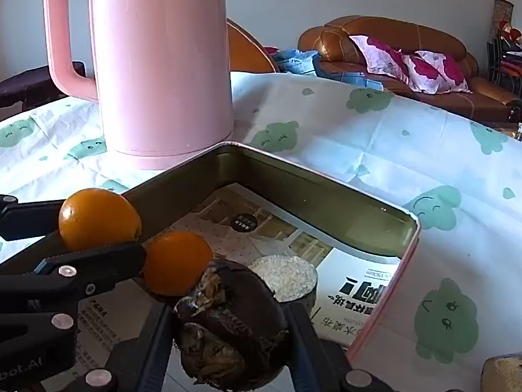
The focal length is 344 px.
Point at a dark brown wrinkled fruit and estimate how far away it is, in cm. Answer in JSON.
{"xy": [230, 337], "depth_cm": 9.8}
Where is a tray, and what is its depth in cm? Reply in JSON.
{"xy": [333, 197], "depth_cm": 21.1}
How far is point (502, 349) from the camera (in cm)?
14.6
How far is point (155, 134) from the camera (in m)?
0.299
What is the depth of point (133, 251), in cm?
15.1
